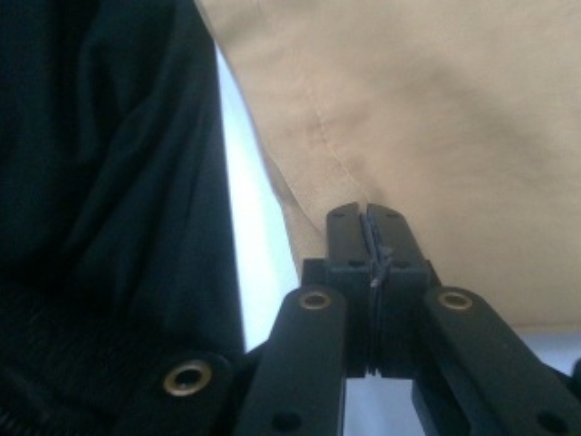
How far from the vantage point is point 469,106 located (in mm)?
108

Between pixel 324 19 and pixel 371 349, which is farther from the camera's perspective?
pixel 324 19

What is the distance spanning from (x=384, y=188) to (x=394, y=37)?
0.05 metres

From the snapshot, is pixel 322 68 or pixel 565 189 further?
pixel 322 68

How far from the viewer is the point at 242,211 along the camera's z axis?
13.5 centimetres

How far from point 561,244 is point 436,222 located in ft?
0.10

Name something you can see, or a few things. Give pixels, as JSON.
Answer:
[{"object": "dark sleeve", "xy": [75, 182]}]

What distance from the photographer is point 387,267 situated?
0.07m

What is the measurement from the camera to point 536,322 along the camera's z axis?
0.09 meters

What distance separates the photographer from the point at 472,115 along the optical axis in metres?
0.11

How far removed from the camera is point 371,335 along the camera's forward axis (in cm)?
7.5

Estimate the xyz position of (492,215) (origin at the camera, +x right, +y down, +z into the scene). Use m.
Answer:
(0.052, -0.001, 0.098)

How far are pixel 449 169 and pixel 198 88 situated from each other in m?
0.10

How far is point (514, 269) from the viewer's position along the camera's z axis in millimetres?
94

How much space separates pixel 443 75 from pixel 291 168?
0.05 metres

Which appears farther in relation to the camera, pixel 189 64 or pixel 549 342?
pixel 189 64

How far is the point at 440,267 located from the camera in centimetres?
10.1

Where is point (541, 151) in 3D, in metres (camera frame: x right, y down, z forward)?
(0.066, -0.017, 0.098)
